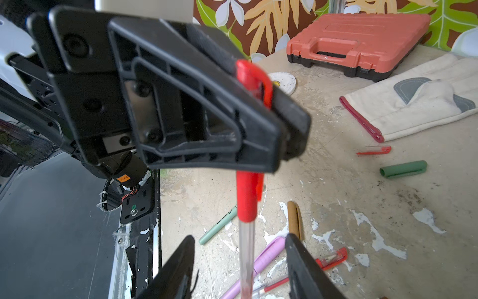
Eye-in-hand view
<question>Please give the horizontal and the vertical move that line up the jaws with the pink pen at pixel (263, 256).
A) right by 3.5 centimetres, up by 14.2 centimetres
B) left by 3.5 centimetres, down by 14.2 centimetres
C) left by 3.5 centimetres, up by 14.2 centimetres
D) right by 3.5 centimetres, down by 14.2 centimetres</question>
<answer>D</answer>
<question>What left-right shift would put the TCP in line with the pale green pen at pixel (218, 226)?
A) right by 3.4 centimetres
B) left by 3.4 centimetres</question>
<answer>B</answer>
<question>Please tell me the depth of the pink pen at pixel (263, 256) as seen from the camera.
A) 11.1 centimetres
B) 23.6 centimetres
C) 50.1 centimetres</question>
<answer>B</answer>
<question>Give me the depth of the pale green pen at pixel (218, 226).
A) 28.2 centimetres
B) 9.8 centimetres
C) 5.8 centimetres
D) 16.6 centimetres</question>
<answer>A</answer>
